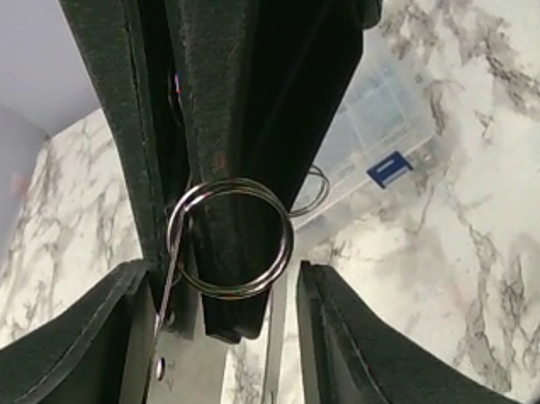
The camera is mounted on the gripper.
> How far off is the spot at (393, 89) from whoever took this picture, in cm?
Looks like 49.6 centimeters.
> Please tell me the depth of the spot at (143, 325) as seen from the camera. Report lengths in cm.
Close to 13.2 centimeters.
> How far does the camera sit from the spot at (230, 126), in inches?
Somewhere near 4.8 inches.
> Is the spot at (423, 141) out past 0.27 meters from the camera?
Yep.
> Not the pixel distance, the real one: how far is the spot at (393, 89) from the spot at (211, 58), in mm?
The distance is about 397 millimeters.
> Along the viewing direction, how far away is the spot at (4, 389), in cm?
7.8 centimeters.
